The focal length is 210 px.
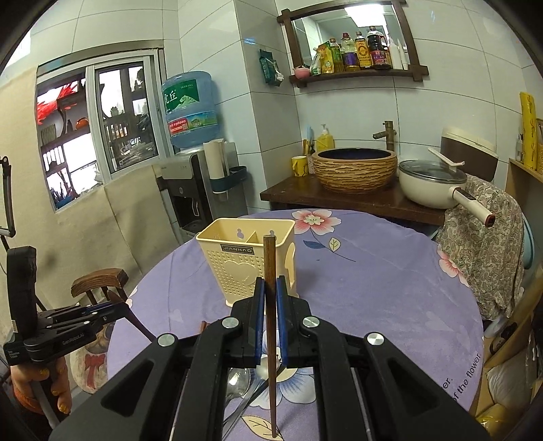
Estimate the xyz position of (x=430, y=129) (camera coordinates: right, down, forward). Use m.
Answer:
(0.800, -0.499, 0.724)

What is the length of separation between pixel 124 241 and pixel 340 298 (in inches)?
41.81

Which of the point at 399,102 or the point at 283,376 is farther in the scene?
the point at 399,102

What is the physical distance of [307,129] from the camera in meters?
1.138

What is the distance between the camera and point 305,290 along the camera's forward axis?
15.13 inches

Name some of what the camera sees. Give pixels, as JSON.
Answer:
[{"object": "single brown chopstick", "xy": [269, 306]}]

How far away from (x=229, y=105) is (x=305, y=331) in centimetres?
107.6

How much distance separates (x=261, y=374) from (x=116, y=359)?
28.9cm

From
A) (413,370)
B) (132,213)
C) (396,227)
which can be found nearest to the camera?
(413,370)

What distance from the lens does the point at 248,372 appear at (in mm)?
240

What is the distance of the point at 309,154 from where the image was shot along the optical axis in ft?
3.563

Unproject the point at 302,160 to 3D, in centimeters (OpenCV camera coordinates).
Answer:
(17.0, -37.4, 109.0)

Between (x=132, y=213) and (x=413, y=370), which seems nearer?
(x=413, y=370)

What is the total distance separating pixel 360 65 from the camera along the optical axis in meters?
0.710

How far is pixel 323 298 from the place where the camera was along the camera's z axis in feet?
1.166

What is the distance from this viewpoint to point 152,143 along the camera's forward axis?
3.299ft

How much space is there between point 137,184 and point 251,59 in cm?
85.6

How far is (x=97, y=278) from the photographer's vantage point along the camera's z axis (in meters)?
0.489
